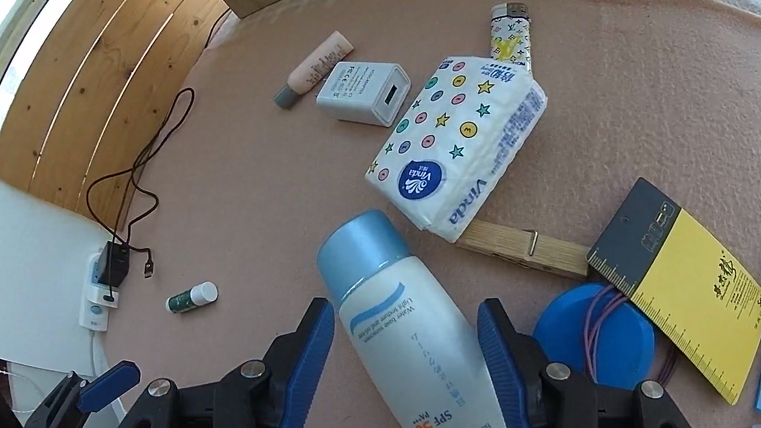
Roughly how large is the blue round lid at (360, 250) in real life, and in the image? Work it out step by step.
Real size ≈ 3.9 cm
Opposite edges: (322, 277), (394, 227)
Apparent size = √((394 - 322)² + (277 - 227)²) = 88 px
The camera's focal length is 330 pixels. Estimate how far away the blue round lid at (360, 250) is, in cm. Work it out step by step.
Distance = focal length × real size / apparent size = 330 × 3.9 / 88 = 14.6 cm
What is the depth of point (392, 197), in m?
0.14
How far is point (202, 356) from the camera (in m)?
0.21
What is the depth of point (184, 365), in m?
0.22
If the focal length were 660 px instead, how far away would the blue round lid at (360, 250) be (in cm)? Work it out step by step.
Distance = focal length × real size / apparent size = 660 × 3.9 / 88 = 29.2 cm
